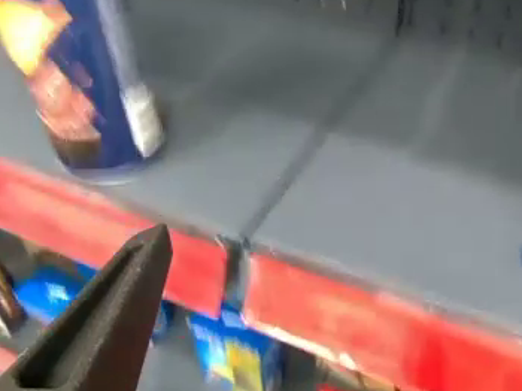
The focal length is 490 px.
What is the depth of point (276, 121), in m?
0.32
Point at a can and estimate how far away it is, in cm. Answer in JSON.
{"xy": [61, 26], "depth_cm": 20.8}
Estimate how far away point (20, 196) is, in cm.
29.5
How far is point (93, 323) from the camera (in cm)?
8.9
